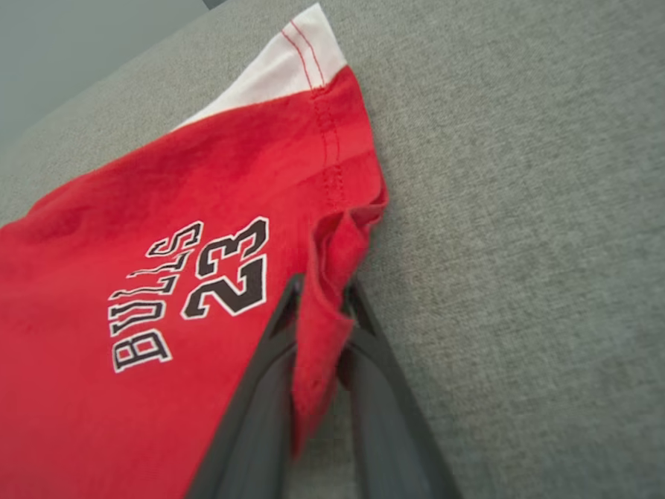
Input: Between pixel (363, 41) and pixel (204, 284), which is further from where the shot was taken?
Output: Pixel (363, 41).
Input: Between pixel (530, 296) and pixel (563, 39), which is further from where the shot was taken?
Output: Pixel (563, 39).
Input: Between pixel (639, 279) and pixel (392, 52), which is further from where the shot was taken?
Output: Pixel (392, 52).
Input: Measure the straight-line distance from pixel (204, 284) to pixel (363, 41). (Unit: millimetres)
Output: 122 mm.
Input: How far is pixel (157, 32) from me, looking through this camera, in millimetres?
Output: 566 mm.
